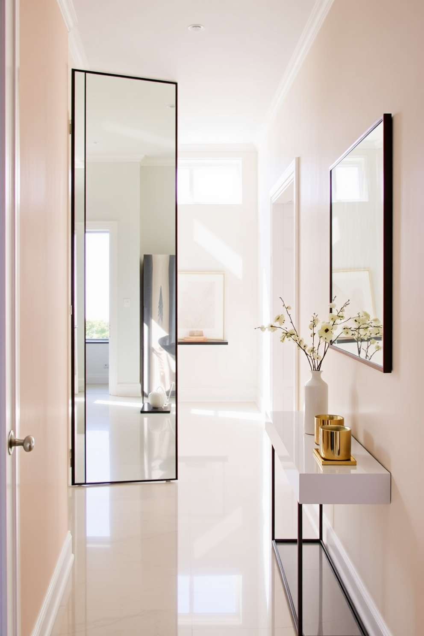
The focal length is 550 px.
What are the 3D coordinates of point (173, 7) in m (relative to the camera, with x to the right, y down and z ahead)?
(-0.22, -1.77, 3.12)

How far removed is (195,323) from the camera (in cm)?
646

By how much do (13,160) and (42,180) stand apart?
2.10ft

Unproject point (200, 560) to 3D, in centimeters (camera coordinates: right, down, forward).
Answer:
(-6, 122, 275)

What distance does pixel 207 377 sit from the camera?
6.52 m

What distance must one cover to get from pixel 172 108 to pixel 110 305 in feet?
4.68

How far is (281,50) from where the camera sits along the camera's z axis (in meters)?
3.72

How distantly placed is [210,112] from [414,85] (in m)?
3.58

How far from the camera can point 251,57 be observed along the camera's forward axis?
3836 millimetres

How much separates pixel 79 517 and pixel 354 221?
7.48 feet

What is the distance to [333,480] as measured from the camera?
201cm

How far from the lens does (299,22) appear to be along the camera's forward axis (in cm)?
331

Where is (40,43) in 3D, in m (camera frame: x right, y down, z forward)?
(-0.70, -1.12, 2.23)

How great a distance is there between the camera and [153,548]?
2.86 metres

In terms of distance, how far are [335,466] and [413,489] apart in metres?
0.36

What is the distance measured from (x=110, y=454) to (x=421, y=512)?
243 cm

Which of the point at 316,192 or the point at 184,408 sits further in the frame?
the point at 184,408

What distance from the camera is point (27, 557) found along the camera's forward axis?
191cm

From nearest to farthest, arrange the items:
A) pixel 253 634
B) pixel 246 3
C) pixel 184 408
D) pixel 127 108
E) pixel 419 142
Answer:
pixel 419 142 < pixel 253 634 < pixel 246 3 < pixel 127 108 < pixel 184 408

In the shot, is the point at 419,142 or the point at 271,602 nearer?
the point at 419,142

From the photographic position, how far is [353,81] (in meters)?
2.50

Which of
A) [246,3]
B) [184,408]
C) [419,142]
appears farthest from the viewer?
[184,408]

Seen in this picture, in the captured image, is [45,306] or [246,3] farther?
[246,3]
